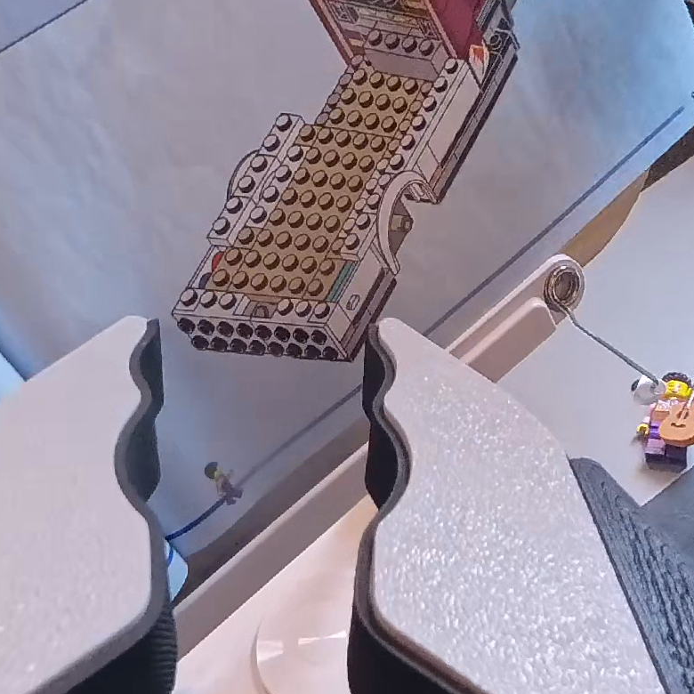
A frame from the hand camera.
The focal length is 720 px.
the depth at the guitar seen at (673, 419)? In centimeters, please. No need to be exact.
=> About 32 centimeters.
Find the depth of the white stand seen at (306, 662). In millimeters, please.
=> About 291 millimeters.
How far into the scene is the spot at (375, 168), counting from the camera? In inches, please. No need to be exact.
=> About 6 inches.
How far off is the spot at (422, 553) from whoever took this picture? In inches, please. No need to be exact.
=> About 3 inches.
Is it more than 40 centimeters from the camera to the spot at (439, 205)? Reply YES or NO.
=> NO.
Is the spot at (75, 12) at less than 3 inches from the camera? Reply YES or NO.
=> NO.
